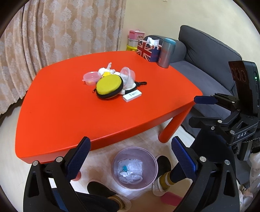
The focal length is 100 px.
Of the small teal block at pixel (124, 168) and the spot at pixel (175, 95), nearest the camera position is the spot at pixel (175, 95).
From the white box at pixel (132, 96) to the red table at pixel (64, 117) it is 18.6 centimetres.
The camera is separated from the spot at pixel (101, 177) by 48.6 centimetres.
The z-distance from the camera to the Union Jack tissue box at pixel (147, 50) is 47.5 centimetres.
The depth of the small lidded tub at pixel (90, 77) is 29.4 centimetres.
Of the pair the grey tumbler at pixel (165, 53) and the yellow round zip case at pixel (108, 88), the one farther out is the grey tumbler.
